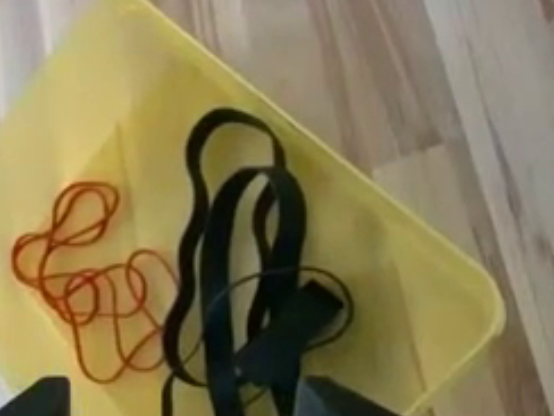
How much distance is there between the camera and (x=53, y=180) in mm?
432

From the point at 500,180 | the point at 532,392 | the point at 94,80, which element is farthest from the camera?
the point at 94,80

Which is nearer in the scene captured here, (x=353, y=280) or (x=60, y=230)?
(x=353, y=280)

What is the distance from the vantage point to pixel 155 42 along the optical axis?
410mm

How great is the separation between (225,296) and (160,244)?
6.2 cm

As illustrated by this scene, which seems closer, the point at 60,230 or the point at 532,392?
the point at 532,392

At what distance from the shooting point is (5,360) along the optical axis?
1.342 ft

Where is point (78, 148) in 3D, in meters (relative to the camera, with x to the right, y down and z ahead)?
(-0.118, -0.035, 0.427)

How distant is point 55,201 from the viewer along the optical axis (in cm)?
43.6

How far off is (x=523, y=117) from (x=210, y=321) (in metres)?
0.17

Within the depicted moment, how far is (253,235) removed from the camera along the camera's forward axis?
1.236ft

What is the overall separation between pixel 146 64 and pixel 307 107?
0.317 feet

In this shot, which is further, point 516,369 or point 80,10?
point 80,10

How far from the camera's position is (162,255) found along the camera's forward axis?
40.1cm

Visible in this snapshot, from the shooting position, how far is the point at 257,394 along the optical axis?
352 mm

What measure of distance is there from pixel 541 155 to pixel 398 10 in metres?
0.10

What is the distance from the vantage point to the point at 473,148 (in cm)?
35.6

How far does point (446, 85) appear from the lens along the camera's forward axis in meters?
0.37

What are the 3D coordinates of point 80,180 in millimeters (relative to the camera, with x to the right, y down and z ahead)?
(-118, -17, 433)

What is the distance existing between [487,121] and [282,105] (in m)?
0.10

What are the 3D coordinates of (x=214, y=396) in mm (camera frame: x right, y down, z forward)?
(-31, 91, 352)

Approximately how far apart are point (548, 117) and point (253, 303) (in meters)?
0.15

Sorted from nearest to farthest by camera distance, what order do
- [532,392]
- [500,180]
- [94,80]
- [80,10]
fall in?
1. [532,392]
2. [500,180]
3. [94,80]
4. [80,10]
